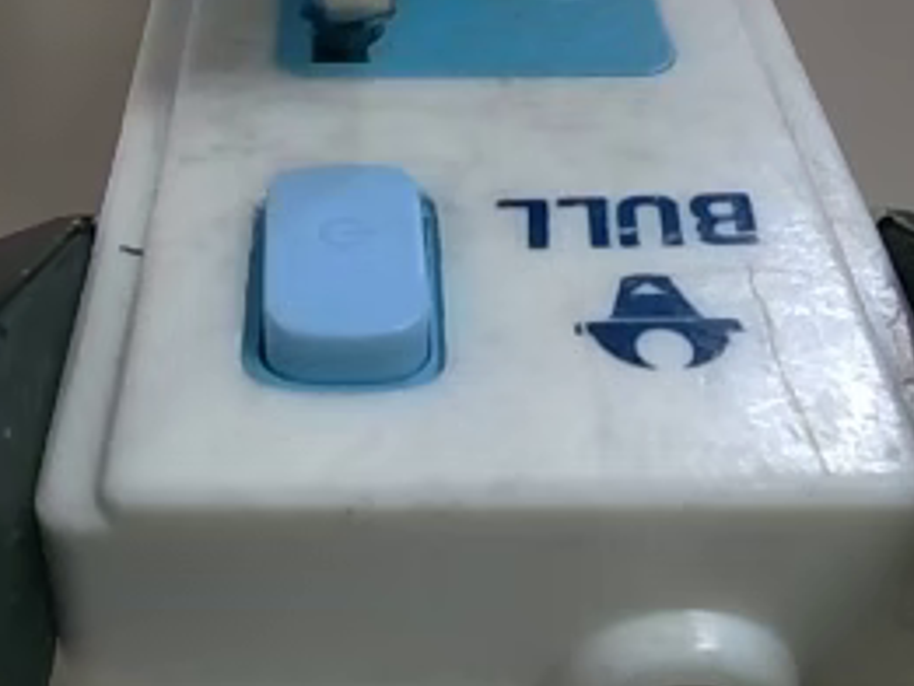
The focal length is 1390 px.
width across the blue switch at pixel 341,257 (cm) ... 1
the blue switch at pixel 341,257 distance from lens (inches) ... 4
